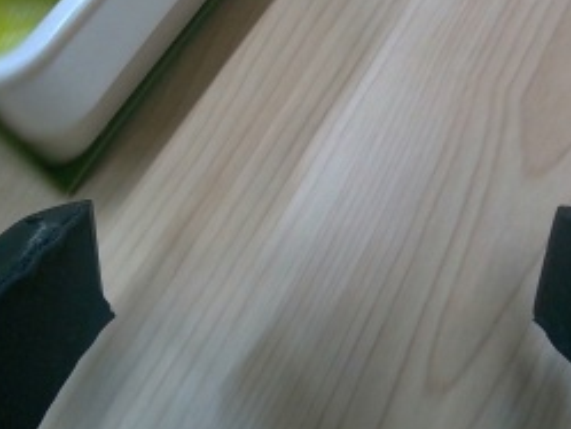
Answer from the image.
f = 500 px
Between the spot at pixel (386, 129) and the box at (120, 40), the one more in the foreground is the box at (120, 40).
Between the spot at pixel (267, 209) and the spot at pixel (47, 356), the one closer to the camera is the spot at pixel (47, 356).
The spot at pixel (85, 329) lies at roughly 8.9 cm from the camera.
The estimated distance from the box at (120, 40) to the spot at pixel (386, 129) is 7.4 cm.
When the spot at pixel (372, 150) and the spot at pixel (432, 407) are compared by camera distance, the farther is the spot at pixel (372, 150).
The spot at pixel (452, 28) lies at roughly 15.2 cm from the camera.
